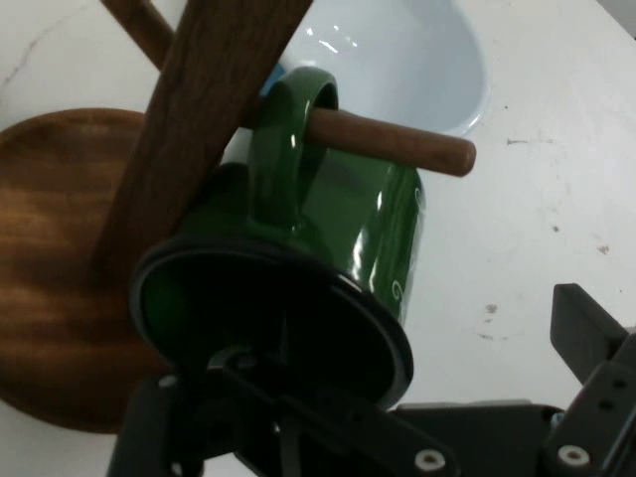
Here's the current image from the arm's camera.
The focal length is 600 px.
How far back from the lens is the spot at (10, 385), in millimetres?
234 millimetres
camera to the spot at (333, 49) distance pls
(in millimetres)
382 millimetres
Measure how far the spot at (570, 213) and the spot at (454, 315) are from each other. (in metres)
0.162 metres
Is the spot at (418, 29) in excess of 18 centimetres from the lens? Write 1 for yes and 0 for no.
1
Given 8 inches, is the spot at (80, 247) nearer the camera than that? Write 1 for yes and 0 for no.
0
